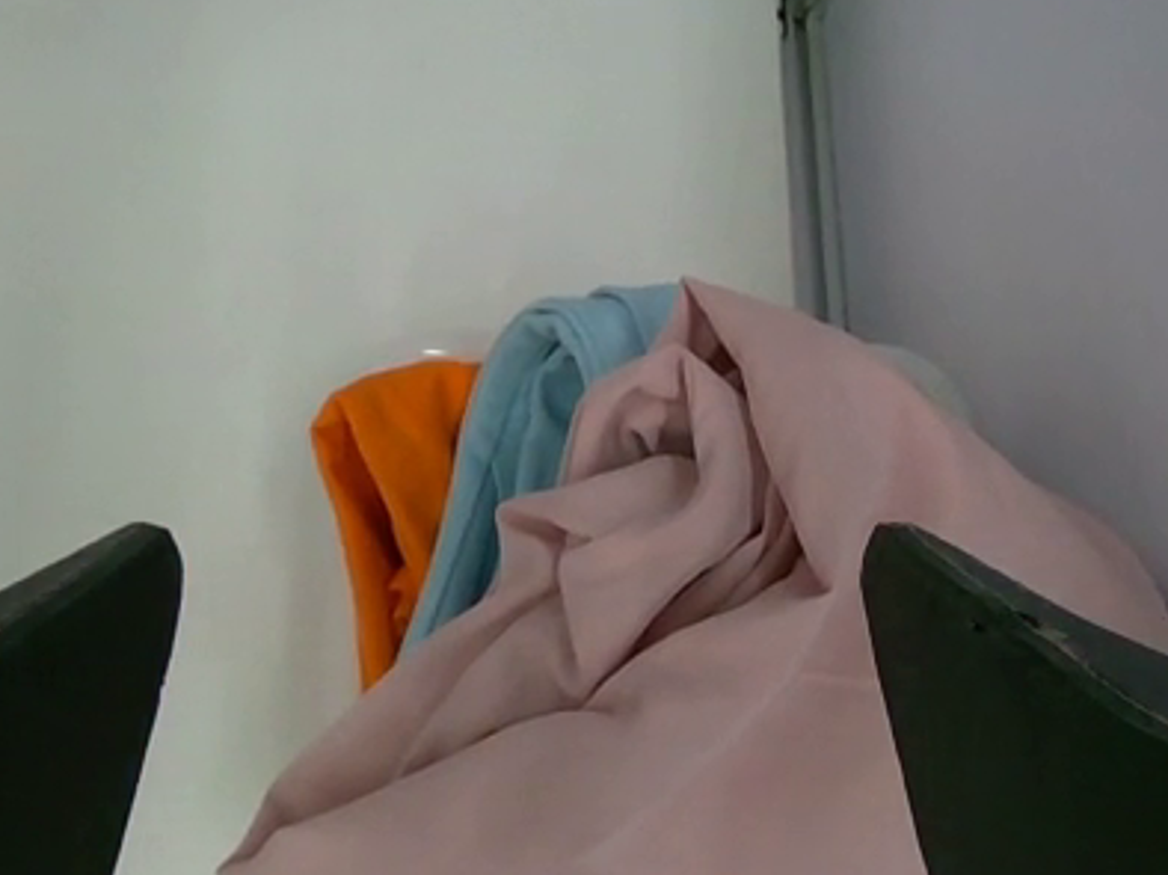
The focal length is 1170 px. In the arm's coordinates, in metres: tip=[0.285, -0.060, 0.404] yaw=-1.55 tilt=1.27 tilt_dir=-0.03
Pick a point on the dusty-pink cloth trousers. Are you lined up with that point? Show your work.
Dusty-pink cloth trousers: pixel (763, 692)
Where the gripper would land if it went straight down: (423, 710)
Gap right in the image ~ 0.072 m
Gap up in the image ~ -0.001 m
Image right, in the arm's axes = (cos(yaw), sin(yaw)) = (cos(-1.55), sin(-1.55)) = (0.021, -1.000)
Image up, in the arm's axes = (-sin(yaw), cos(yaw)) = (1.000, 0.021)
Move = gap right * image right + gap up * image up = 0.072 * (0.021, -1.000) + (-0.001) * (1.000, 0.021) = (0.001, -0.072) m
Goal = tip + move = (0.285, -0.060) + (0.001, -0.072) = (0.286, -0.132) m
Length of the move = sqrt(0.001**2 + (-0.072)**2) = 0.072 m
Lined up (within 0.02 m)? 0.072 >= 0.02, so no
